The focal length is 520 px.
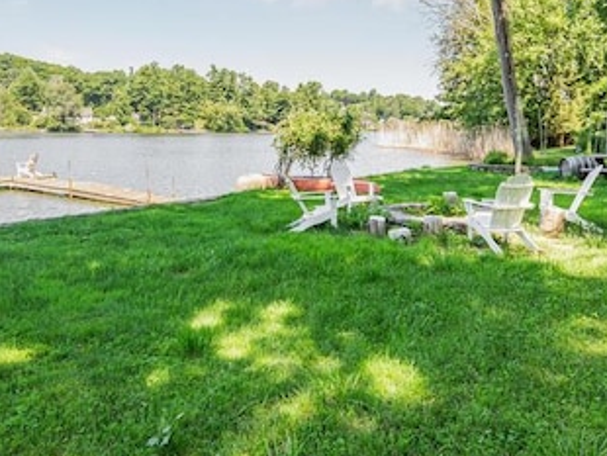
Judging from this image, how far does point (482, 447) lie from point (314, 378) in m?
1.03

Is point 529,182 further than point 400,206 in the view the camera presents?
No

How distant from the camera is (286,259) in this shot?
225 inches

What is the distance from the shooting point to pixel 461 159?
27.9 metres

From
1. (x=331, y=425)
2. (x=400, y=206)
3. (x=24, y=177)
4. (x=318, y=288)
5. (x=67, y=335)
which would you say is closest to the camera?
(x=331, y=425)

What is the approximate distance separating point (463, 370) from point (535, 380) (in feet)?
1.31

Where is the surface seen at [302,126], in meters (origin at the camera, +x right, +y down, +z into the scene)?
(-0.06, -2.70, 13.28)

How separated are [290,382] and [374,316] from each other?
121 centimetres

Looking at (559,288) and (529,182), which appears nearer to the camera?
(559,288)

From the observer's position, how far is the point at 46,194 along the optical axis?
790 inches

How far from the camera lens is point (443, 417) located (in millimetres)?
2897

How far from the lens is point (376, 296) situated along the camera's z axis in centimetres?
471

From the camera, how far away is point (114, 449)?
103 inches

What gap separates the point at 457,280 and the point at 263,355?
2.27 m

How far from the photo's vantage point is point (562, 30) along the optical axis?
71.9ft

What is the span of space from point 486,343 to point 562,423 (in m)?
0.96

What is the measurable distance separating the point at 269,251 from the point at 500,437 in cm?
354

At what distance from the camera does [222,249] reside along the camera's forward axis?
6183mm

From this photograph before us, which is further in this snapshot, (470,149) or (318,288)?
(470,149)

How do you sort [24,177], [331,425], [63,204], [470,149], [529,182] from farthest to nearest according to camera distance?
[470,149]
[24,177]
[63,204]
[529,182]
[331,425]

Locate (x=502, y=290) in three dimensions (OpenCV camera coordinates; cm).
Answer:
(174, 51, 486)

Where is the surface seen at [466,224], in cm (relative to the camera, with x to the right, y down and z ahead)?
(207, -10, 686)

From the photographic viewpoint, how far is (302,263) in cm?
558
